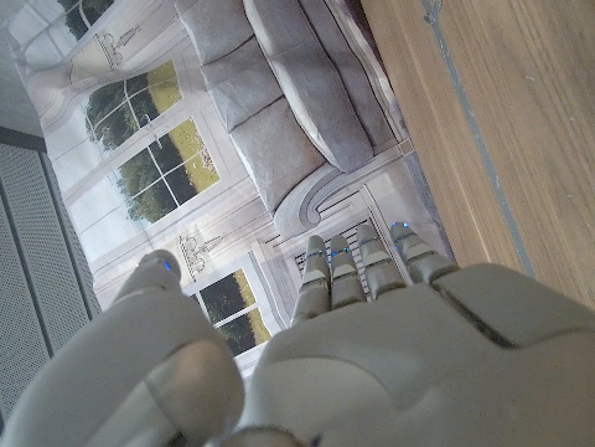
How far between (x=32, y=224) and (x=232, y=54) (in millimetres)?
1283

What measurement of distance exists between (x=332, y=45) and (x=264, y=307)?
570 mm

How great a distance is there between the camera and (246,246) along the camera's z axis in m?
0.660

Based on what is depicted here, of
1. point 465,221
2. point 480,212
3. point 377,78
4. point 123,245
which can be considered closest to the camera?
point 480,212

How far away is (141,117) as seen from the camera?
2.297 ft

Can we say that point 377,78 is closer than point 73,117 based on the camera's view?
Yes

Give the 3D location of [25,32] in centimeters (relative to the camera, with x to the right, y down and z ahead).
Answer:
(-79.5, -51.0, 84.0)

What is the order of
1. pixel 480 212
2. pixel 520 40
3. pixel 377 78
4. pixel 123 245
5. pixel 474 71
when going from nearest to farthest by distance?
pixel 520 40
pixel 474 71
pixel 480 212
pixel 377 78
pixel 123 245

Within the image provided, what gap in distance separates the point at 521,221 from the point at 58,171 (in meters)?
1.022

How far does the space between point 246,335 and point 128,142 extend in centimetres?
53.1

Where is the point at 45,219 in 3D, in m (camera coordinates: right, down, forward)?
(-1.214, -0.017, 1.358)

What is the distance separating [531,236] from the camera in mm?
259

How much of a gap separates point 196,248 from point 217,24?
1.723ft

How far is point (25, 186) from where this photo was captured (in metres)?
1.346

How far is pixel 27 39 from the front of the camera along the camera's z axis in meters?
0.845

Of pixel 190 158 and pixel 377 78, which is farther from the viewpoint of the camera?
pixel 190 158

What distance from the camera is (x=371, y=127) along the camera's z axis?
0.600m

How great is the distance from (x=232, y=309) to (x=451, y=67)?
596mm

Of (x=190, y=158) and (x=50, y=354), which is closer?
(x=190, y=158)

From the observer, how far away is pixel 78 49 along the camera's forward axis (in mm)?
806

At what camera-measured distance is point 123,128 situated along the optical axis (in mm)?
714

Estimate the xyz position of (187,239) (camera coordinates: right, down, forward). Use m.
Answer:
(-0.276, 0.037, 0.701)

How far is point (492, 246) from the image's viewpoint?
0.351 m
